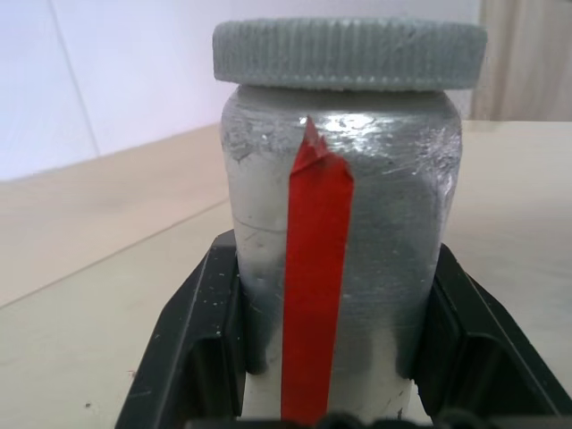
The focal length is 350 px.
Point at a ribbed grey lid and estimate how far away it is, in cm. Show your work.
Position in the image: (305, 53)
Endpoints: (213, 52), (482, 55)
Span in the image = √((482 - 213)² + (55 - 52)²) = 269 px
Real span ≈ 4.5 cm
Distance from the camera = focal length · real span / span in the image = 350 · 4.5 / 269 = 5.9 cm
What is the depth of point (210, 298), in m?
0.065
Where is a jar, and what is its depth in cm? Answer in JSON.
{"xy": [368, 79], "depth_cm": 5.3}
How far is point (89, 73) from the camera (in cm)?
57.5
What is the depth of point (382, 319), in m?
0.062
